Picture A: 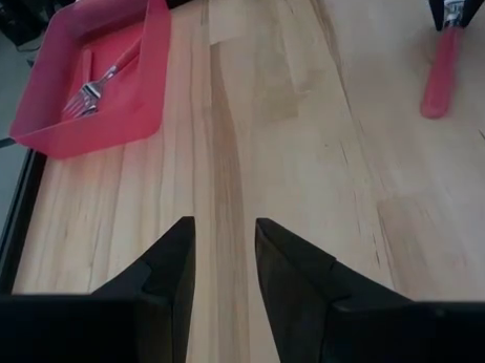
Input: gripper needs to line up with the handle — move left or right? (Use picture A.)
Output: right
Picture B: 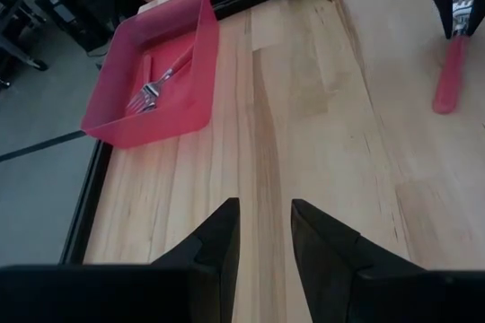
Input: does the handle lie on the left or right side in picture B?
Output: right
